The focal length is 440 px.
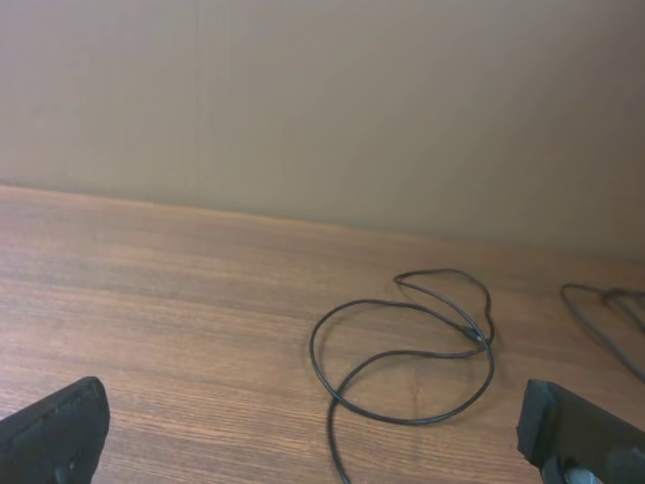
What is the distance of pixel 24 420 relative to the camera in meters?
0.07

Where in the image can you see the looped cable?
[406, 356]

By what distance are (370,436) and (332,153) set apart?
391mm

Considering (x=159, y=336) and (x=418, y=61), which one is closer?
(x=159, y=336)

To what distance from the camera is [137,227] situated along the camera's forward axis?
1.860ft

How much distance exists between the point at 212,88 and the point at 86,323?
13.42 inches

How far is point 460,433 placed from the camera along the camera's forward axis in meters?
0.32

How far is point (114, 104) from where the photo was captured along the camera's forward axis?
59.6cm

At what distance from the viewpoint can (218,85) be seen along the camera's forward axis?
0.57 metres

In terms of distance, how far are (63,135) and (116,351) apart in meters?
0.41

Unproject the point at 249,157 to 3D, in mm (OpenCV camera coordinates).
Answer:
(-104, -119, 614)

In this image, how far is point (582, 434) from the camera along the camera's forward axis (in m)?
0.08

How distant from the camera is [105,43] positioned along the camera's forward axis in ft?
1.84

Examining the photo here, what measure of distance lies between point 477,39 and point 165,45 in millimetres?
391

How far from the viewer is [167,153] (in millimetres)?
621

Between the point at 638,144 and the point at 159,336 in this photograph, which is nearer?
the point at 159,336

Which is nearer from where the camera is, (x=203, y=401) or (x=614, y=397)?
(x=203, y=401)

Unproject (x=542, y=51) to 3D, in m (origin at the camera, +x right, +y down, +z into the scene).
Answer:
(0.266, -0.230, 0.524)
